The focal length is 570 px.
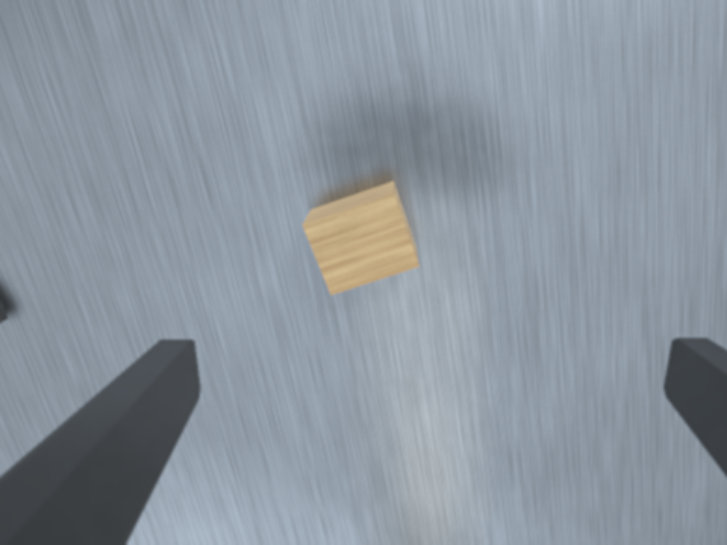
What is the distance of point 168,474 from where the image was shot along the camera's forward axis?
267 mm

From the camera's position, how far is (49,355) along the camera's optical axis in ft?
0.81

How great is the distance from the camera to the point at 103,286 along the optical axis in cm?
23.7

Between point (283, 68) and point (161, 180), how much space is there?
64 millimetres

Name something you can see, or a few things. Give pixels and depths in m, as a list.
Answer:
- block (361, 238): 0.200 m

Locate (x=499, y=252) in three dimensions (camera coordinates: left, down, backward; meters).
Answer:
(-0.054, -0.008, -0.224)

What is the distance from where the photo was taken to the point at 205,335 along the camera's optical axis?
0.24 metres

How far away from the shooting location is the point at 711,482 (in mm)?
256

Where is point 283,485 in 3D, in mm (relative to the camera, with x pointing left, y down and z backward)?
(37, 99, -266)

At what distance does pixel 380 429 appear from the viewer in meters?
0.25

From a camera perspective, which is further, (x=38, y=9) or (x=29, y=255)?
(x=29, y=255)

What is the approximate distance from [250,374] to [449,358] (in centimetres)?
8.6

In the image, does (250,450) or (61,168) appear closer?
(61,168)

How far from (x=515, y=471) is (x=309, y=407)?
0.10m

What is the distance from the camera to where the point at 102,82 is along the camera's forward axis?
0.21 m

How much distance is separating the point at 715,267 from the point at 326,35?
177 millimetres

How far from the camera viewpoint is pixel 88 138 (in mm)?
217

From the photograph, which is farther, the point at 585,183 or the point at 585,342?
the point at 585,342
